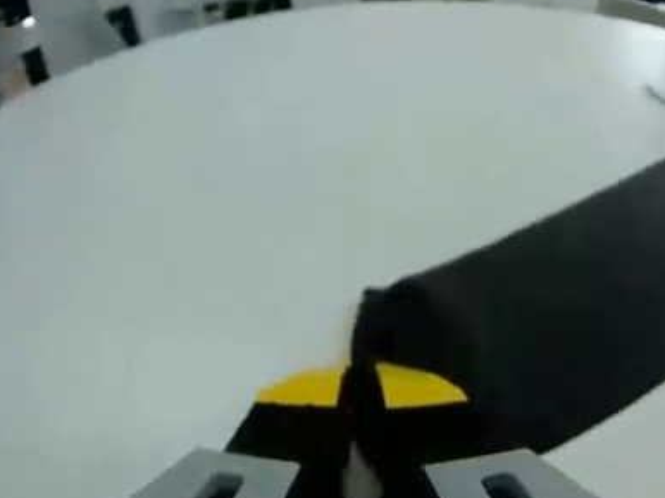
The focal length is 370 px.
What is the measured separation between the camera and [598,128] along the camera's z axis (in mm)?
228

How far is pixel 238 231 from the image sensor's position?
0.640 ft

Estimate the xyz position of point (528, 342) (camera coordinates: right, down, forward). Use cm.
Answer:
(7.3, 3.7, 12.1)

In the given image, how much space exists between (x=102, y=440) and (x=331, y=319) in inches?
4.51

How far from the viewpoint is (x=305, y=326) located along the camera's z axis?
148 mm

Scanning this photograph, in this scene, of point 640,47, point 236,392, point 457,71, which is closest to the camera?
point 236,392

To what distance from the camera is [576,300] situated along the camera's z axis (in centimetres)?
12.8

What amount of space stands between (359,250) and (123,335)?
123 millimetres

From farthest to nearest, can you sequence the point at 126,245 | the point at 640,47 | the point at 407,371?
the point at 640,47
the point at 126,245
the point at 407,371

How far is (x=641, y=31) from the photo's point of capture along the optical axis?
0.524 meters

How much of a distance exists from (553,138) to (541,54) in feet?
0.793

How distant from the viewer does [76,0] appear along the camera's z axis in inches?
59.40

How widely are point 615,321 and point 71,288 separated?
0.919 feet

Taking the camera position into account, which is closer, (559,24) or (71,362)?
(71,362)

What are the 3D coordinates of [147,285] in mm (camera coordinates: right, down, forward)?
(-97, 21, 175)

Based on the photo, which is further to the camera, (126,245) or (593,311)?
(126,245)

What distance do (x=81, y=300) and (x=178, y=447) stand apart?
0.110 metres

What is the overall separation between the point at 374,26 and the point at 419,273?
50.5cm

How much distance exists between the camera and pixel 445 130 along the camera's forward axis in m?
0.244

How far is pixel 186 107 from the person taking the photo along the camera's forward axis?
34.6cm

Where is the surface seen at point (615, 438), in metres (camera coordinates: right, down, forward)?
(0.098, 0.072, 0.088)

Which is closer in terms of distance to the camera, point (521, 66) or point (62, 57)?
point (521, 66)

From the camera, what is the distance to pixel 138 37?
1741 millimetres
